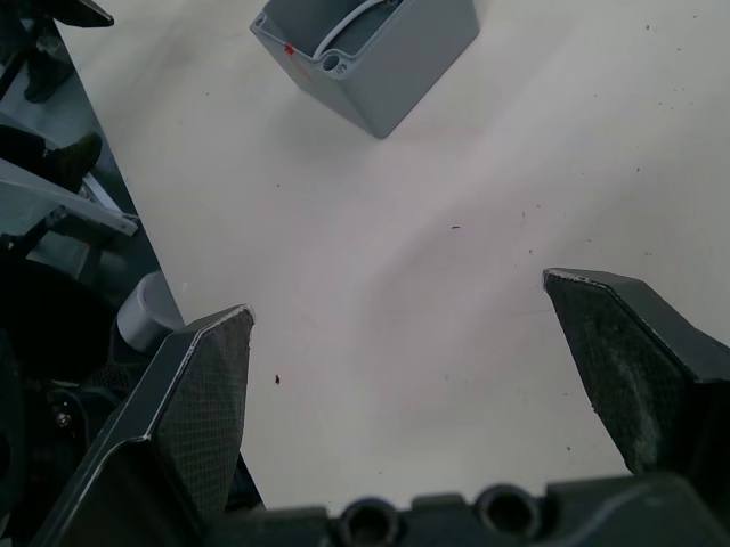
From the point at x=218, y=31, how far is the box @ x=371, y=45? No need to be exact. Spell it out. Seventeen centimetres.
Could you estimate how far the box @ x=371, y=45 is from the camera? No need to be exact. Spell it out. Seventeen centimetres.
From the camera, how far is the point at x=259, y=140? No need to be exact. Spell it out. Twenty-three centimetres.
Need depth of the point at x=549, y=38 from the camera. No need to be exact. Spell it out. Nineteen centimetres.
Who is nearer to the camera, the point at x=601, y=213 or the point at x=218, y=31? The point at x=601, y=213.
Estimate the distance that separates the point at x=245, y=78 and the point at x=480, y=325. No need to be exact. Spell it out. Twenty centimetres.
